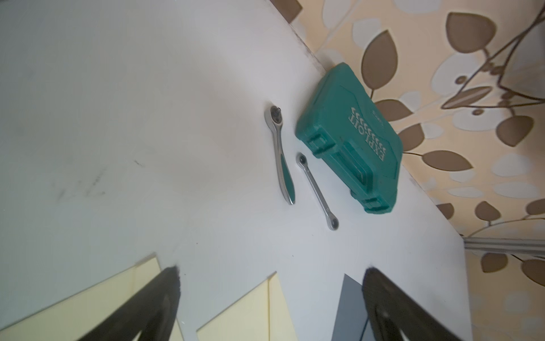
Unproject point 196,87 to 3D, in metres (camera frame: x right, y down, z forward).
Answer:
(-0.105, -0.108, 0.265)

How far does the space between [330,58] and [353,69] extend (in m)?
0.060

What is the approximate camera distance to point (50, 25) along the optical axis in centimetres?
19.4

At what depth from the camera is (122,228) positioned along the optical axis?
191 mm

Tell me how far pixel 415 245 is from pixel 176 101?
2.024 feet

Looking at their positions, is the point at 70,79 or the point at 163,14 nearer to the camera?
the point at 70,79

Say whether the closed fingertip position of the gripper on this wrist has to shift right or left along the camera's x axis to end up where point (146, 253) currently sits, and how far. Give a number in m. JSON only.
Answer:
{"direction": "left", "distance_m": 0.131}

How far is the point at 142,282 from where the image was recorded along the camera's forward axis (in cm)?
19.3

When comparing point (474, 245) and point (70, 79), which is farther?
point (474, 245)

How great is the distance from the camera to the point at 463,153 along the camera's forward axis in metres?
0.489

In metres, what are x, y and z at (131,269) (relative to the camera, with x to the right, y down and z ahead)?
(-0.141, 0.093, 0.190)

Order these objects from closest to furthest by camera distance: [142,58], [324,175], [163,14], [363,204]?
[142,58] < [163,14] < [324,175] < [363,204]

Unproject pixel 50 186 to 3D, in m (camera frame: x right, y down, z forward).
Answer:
(-0.198, 0.014, 0.170)

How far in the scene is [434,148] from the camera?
511 mm

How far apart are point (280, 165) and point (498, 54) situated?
423 millimetres

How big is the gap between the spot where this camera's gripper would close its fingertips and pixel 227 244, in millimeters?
162

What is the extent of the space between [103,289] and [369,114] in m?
0.469

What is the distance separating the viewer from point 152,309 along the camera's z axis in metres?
0.074

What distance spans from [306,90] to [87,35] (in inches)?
12.90

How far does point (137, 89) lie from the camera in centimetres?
22.6

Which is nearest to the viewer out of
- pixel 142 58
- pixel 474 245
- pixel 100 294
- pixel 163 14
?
pixel 100 294

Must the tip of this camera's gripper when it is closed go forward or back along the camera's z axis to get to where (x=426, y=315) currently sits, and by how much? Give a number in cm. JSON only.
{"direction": "back", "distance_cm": 3.0}

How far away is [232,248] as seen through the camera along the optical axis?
244 millimetres

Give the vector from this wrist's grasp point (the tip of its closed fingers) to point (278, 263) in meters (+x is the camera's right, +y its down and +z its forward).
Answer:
(0.009, 0.074, 0.176)

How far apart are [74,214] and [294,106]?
32.9cm

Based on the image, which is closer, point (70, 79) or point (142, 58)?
point (70, 79)

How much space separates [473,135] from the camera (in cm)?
44.9
